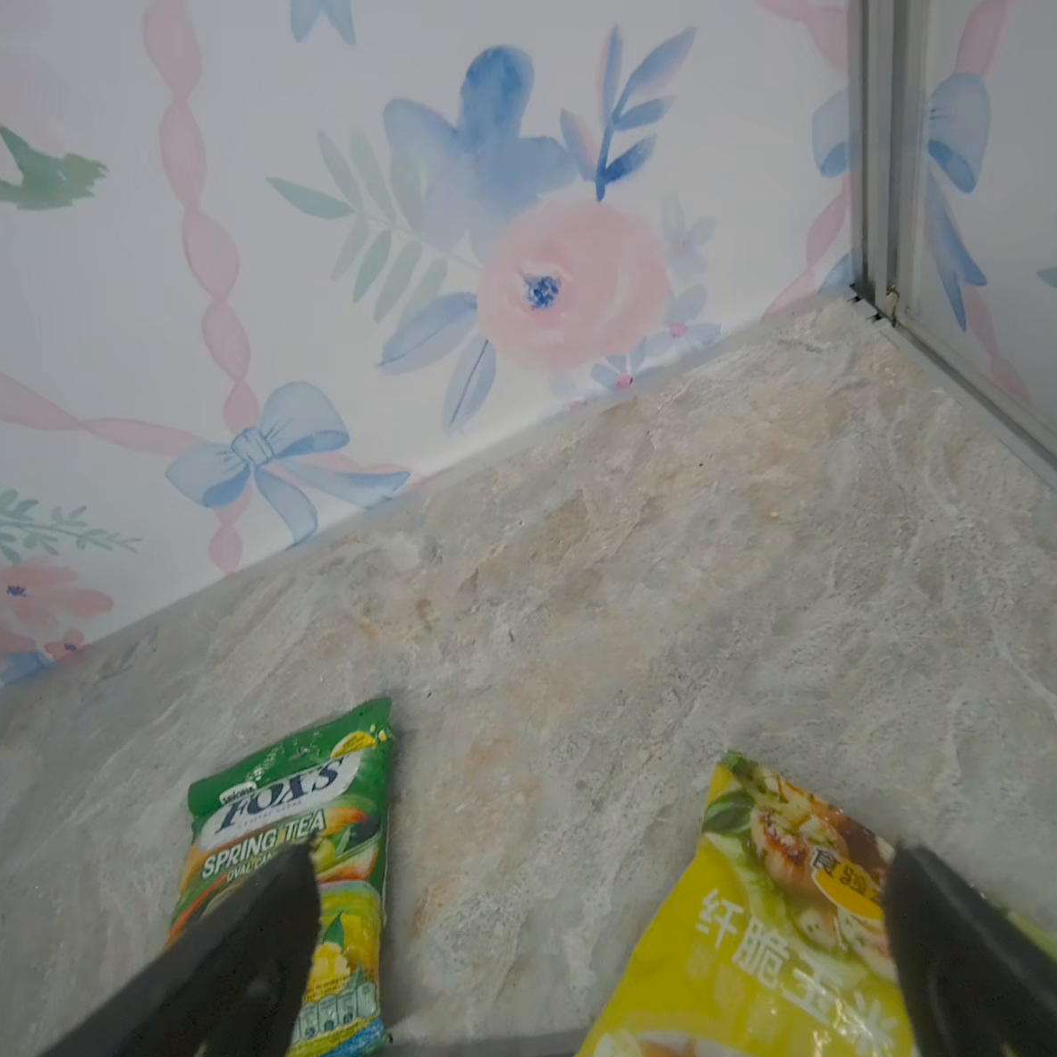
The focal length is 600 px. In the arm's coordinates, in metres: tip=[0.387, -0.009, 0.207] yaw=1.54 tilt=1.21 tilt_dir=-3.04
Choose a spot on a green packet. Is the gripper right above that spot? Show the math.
Green packet: at (307, 791)
Going straight down, the gripper lands at: (746, 1002)
Gap right in the picture ≈ -0.224 m
Gap up in the picture ≈ 0.098 m
Picture right, in the arm's axes = (cos(yaw), sin(yaw)) = (cos(1.54), sin(1.54)) = (0.031, 1.000)
Picture up, in the arm's axes = (-sin(yaw), cos(yaw)) = (-1.000, 0.031)
Move = gap right × picture right + gap up × picture up = -0.224 × (0.031, 1.000) + 0.098 × (-1.000, 0.031) = (-0.105, -0.221) m
Goal = tip + move = (0.387, -0.009) + (-0.105, -0.221) = (0.282, -0.230) m
Distance to move = √((-0.105)² + (-0.221)²) = 0.245 m
Lined up (within 0.02 m)? 0.245 ≥ 0.02, so no
